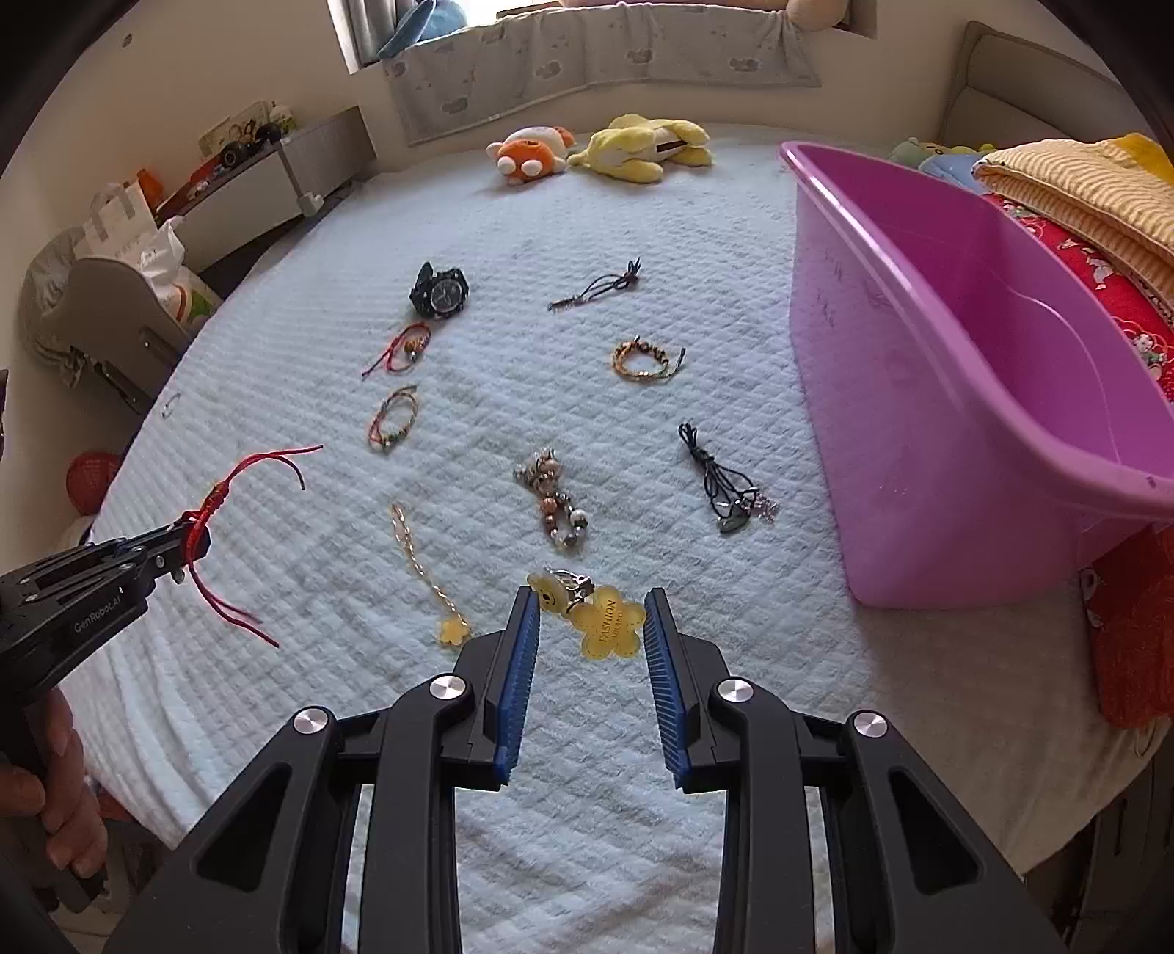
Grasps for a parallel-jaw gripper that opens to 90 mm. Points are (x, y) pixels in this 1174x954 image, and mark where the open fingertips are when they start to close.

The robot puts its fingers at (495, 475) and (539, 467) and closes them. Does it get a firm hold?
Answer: No

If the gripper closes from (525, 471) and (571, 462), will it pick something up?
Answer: Yes

